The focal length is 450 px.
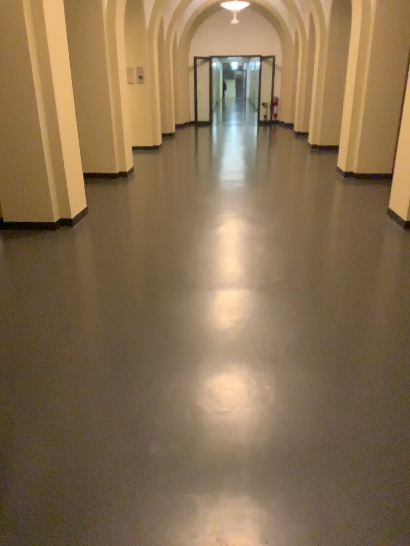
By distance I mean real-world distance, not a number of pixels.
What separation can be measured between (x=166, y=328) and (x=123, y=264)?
1.16m

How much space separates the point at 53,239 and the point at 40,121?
1141 millimetres

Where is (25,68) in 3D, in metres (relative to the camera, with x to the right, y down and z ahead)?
(-1.66, -1.85, 4.20)

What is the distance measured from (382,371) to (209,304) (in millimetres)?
1189

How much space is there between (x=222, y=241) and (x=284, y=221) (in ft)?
2.95

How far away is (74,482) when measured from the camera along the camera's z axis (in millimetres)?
1719

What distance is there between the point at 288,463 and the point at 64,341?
149 centimetres

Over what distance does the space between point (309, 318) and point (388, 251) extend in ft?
4.99

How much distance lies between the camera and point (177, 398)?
218 centimetres

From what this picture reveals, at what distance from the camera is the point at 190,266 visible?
3732mm

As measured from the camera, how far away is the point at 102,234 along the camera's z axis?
453 centimetres

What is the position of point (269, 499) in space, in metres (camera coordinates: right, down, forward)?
(0.24, 0.85, 1.65)

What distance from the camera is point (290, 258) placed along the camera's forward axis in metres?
3.88

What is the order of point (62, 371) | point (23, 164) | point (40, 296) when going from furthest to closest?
1. point (23, 164)
2. point (40, 296)
3. point (62, 371)

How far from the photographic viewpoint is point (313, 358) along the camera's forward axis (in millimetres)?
2479

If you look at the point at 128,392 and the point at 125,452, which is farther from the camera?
the point at 128,392

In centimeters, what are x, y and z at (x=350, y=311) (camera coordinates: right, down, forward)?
(96, 29, 297)

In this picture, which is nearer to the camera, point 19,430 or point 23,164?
point 19,430

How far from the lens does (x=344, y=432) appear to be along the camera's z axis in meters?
1.95

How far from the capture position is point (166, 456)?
184 cm

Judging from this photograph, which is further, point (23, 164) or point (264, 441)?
point (23, 164)

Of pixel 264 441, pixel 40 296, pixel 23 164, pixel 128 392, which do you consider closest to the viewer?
pixel 264 441

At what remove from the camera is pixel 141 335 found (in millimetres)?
2730
